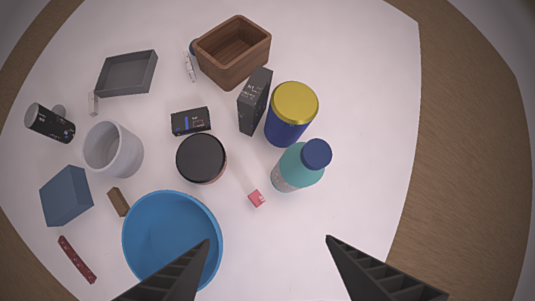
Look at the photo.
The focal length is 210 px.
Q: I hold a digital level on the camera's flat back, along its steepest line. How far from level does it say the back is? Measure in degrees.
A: 16
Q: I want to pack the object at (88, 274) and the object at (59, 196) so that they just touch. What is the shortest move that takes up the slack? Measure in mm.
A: 21
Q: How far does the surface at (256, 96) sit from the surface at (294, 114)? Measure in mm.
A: 53
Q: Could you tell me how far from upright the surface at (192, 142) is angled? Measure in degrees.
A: 90
